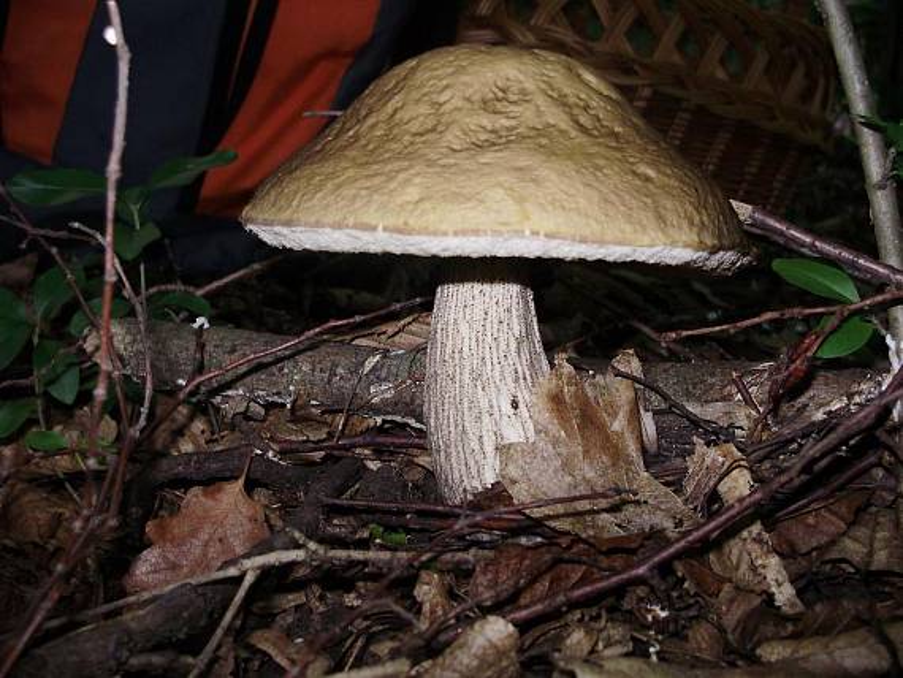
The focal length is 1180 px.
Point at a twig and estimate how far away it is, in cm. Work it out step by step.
Location: (279, 561)
Edges: (48, 621), (488, 552)
Size in the image = √((488 − 48)² + (621 − 552)²) = 445 px
True size ≈ 11.2 cm
Depth = focal length × true size / size in the image = 1180 × 11.2 / 445 = 29.7 cm
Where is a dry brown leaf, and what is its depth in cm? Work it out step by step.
Location: (590, 458)
Edges: (544, 379), (634, 533)
Size in the image = √((634 − 544)² + (533 − 379)²) = 178 px
True size ≈ 5.0 cm
Depth = focal length × true size / size in the image = 1180 × 5.0 / 178 = 33.1 cm
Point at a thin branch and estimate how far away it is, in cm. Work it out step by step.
Location: (284, 347)
Edges: (144, 433), (420, 297)
Size in the image = √((420 − 144)² + (433 − 297)²) = 308 px
True size ≈ 9.0 cm
Depth = focal length × true size / size in the image = 1180 × 9.0 / 308 = 34.5 cm
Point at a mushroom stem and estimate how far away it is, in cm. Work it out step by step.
Location: (479, 374)
Edges: (463, 501), (491, 263)
Size in the image = √((491 − 463)² + (501 − 263)²) = 240 px
True size ≈ 7.0 cm
Depth = focal length × true size / size in the image = 1180 × 7.0 / 240 = 34.4 cm
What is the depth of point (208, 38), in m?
0.456
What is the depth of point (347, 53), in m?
0.492
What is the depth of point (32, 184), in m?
0.348
